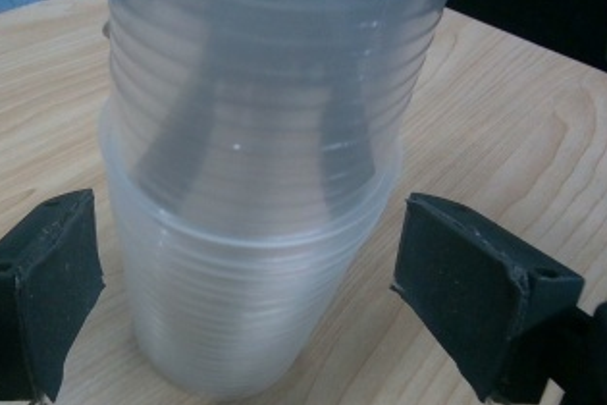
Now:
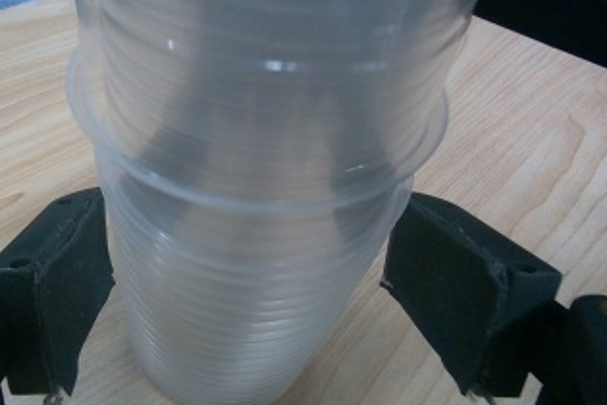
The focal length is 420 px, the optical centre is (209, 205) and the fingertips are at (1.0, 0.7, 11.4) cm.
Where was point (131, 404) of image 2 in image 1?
[132, 390]
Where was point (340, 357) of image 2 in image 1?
[333, 340]
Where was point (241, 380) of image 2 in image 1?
[239, 366]
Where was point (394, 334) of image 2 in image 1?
[384, 318]
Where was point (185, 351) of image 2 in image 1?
[187, 336]
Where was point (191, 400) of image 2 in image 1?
[191, 384]
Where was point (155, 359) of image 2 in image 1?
[157, 346]
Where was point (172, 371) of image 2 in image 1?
[173, 358]
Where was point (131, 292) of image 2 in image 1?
[134, 283]
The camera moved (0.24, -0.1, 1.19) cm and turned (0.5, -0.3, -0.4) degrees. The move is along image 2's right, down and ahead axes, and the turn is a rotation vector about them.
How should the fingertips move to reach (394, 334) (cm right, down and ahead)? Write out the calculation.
In image 1: (384, 318)
Lens distortion: small
With the camera's turn undone = (384, 318) rotated by (-0.5, 0.3, 0.4) degrees = (386, 323)
Parallax in y = 323 - 334 = -11 px
Pixels from centre = 323 - 205 = 118 px
Depth = (focal length * move down - pixels from centre * move ahead) / parallax = (420 * (-0.1) - 118 * 1.19) / (-11) = (-42 - 140.42) / (-11) = -182.42 / (-11) = 16.6 cm
Right of the camera = (x - centre x) * depth / focal length = (394 - 209) * 16.6 / 420 = 7.3 cm
Down from the camera = (y - centre y) * depth / focal length = (334 - 205) * 16.6 / 420 = 5.1 cm
Offset = (right, down, depth) - fingertips = (7.3, 5.1, 16.6) - (1.0, 0.7, 11.4) = (6.3, 4.4, 5.2) cm
Would the fingertips close on that exact spot? no
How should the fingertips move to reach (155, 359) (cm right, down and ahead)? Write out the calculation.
In image 1: (157, 346)
Lens distortion: small
With the camera's turn undone = (157, 346) rotated by (-0.5, 0.3, 0.4) degrees = (158, 350)
Parallax in y = 350 - 359 = -9 px, too small to triangulate
Estimated depth ≈ 12.5 cm
Right of the camera = (x - centre x) * depth / focal length = (155 - 209) * 12.5 / 420 = -1.6 cm
Down from the camera = (y - centre y) * depth / focal length = (359 - 205) * 12.5 / 420 = 4.6 cm
Offset = (right, down, depth) - fingertips = (-1.6, 4.6, 12.5) - (1.0, 0.7, 11.4) = (-2.6, 3.9, 1.1) cm
Would the fingertips close on that exact spot? no
